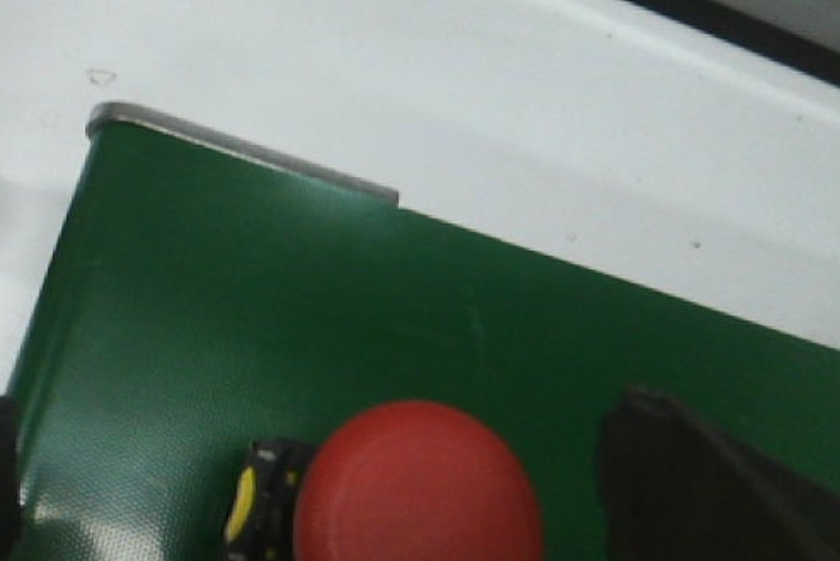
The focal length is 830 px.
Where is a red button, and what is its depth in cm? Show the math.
Location: (416, 531)
Endpoints: (295, 542), (540, 542)
Apparent span = 540 - 295 = 245 px
Physical span: about 3.9 cm
Distance = focal length * physical span / apparent span = 830 * 3.9 / 245 = 13.2 cm
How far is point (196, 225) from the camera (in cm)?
20.2
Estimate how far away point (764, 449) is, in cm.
22.7
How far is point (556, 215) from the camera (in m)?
0.32
